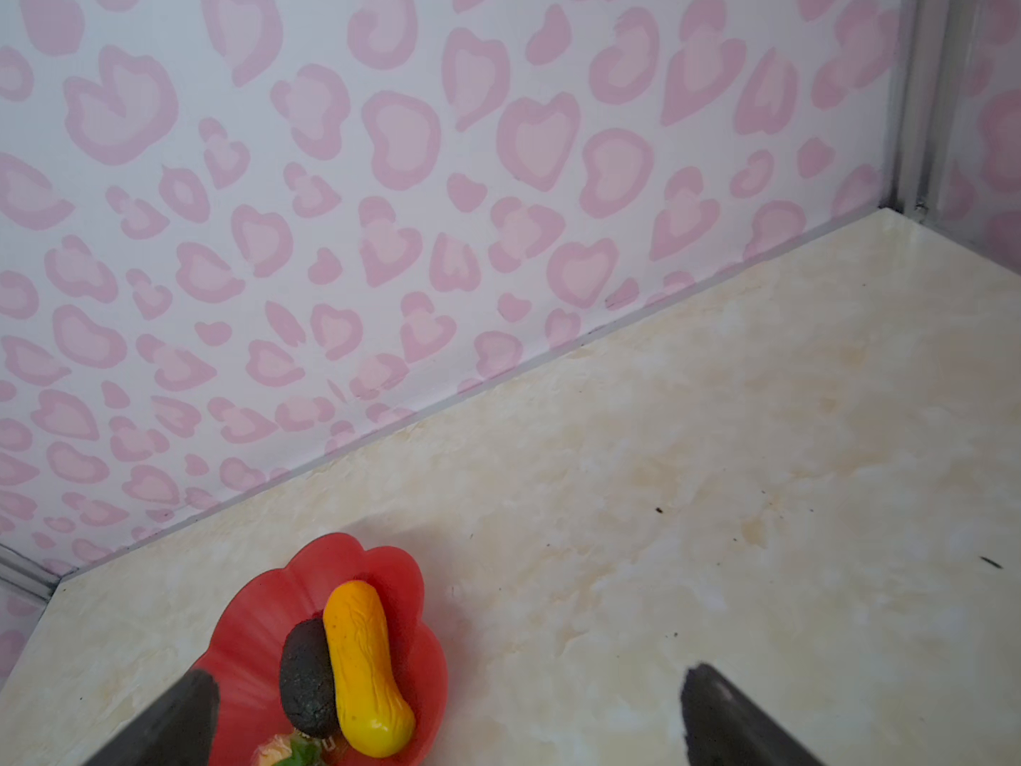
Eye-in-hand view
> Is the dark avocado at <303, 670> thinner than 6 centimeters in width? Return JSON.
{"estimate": true}
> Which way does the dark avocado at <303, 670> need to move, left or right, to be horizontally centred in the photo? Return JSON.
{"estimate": "right"}
